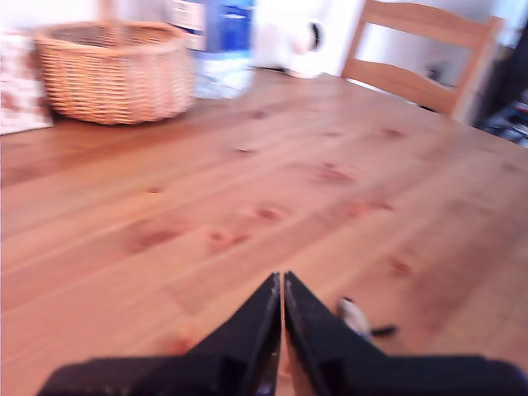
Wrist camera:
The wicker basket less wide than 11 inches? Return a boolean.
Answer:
true
